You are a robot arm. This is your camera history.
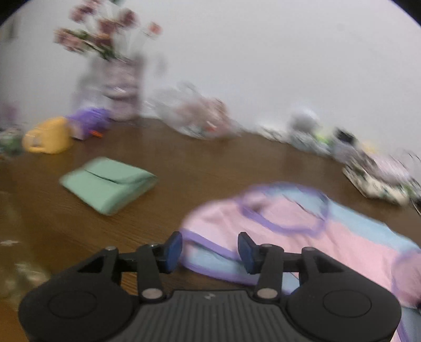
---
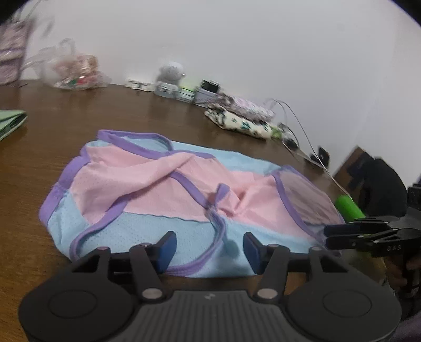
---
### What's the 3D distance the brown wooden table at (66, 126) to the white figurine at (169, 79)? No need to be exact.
18 in.

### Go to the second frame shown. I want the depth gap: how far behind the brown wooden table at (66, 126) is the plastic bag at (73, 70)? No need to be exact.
5 in.

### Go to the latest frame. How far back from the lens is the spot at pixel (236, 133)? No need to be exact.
21 in.

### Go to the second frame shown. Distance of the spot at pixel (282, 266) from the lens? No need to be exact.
3 in.

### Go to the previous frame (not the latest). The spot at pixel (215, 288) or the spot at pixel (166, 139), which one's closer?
The spot at pixel (215, 288).

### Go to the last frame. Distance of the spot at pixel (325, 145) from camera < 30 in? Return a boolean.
False

